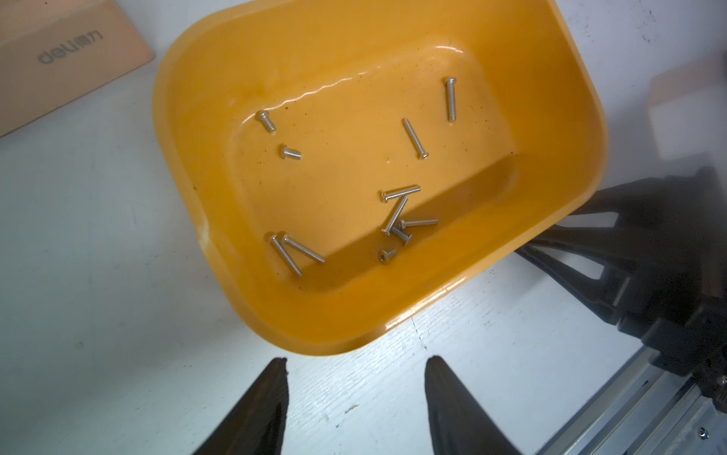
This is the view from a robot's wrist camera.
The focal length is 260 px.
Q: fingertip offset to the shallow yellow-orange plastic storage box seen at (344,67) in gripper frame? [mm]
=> left 11 mm; up 100 mm; forward 158 mm
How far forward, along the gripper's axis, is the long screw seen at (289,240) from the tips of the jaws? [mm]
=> about 90 mm
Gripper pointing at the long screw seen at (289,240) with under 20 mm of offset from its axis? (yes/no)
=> no
